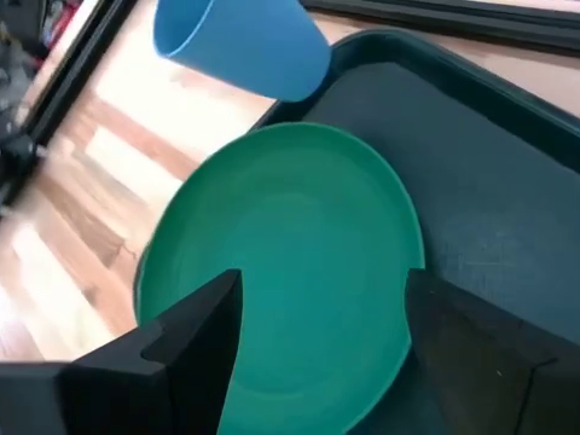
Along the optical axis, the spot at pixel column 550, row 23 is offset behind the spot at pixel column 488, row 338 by 21.1 cm.
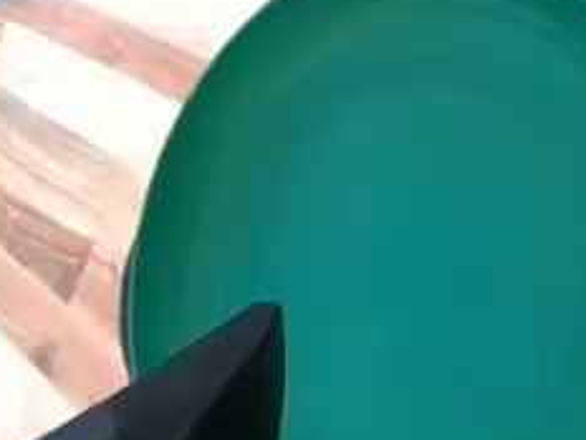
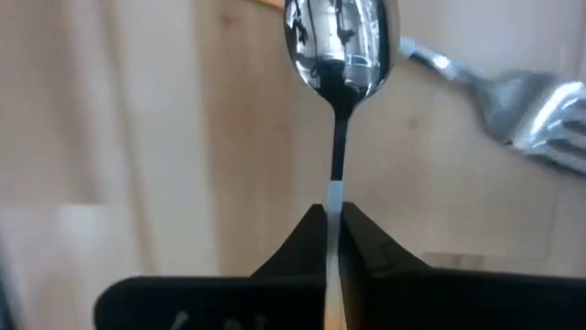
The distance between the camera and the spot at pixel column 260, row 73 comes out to 11.2 cm.
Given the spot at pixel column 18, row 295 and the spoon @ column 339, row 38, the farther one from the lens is the spot at pixel column 18, row 295.
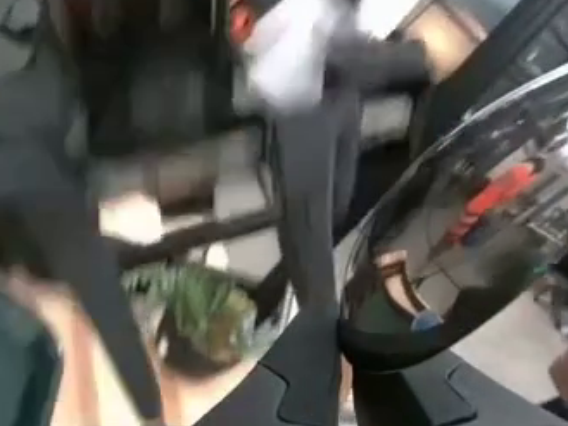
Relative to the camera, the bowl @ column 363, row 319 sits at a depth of 8.9 cm.
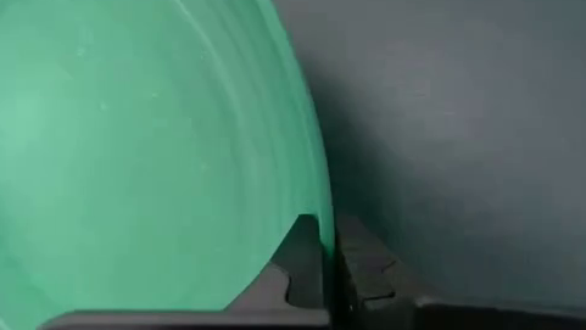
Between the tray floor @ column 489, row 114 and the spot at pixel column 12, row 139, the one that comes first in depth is the tray floor @ column 489, row 114.
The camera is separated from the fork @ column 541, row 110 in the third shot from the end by 9.2 cm.
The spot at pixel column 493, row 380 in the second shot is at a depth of 28.3 cm.
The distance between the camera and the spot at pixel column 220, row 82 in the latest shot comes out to 12.9 cm.
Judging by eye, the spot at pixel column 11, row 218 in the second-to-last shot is 16.4 cm from the camera.
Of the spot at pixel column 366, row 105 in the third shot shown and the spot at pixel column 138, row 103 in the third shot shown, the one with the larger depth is the spot at pixel column 138, row 103 in the third shot shown.
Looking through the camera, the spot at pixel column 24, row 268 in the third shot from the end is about 16.7 cm away.
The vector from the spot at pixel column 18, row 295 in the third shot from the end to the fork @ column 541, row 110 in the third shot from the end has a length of 27.0 cm.
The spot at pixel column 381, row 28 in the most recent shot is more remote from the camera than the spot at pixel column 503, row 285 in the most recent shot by 2.2 cm.
